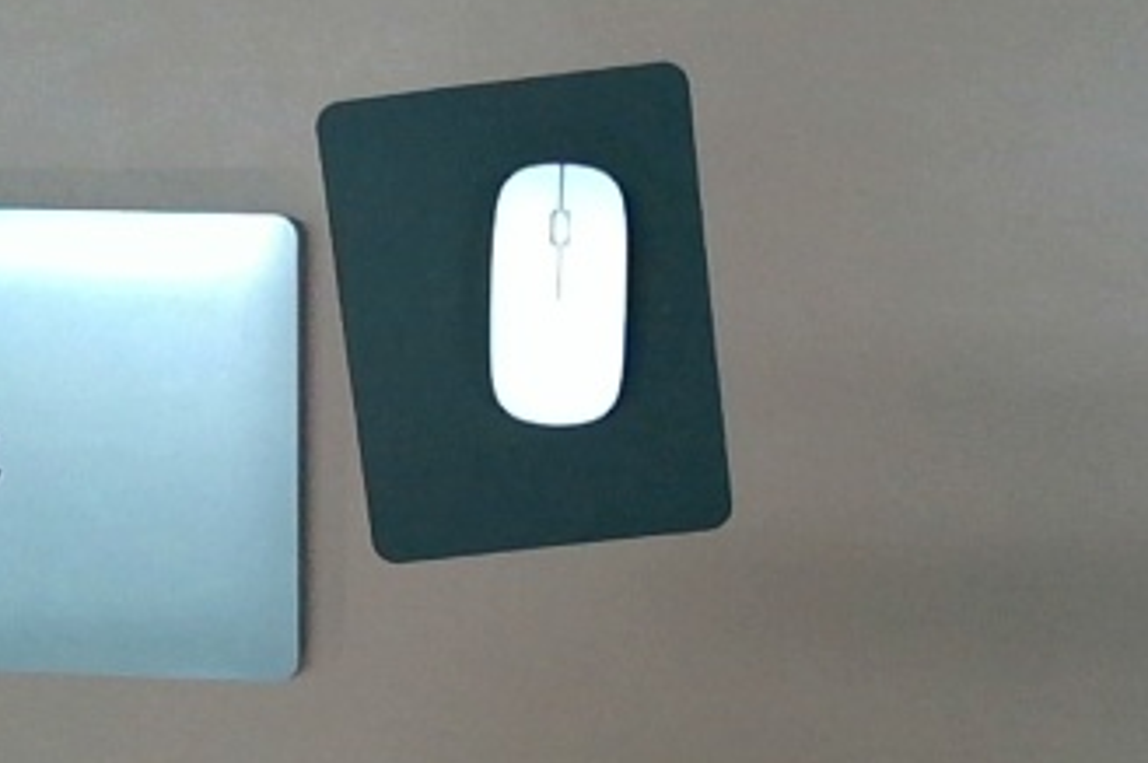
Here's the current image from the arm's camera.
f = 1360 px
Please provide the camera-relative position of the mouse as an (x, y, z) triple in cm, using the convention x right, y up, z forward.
[0.3, 7.4, 58.1]
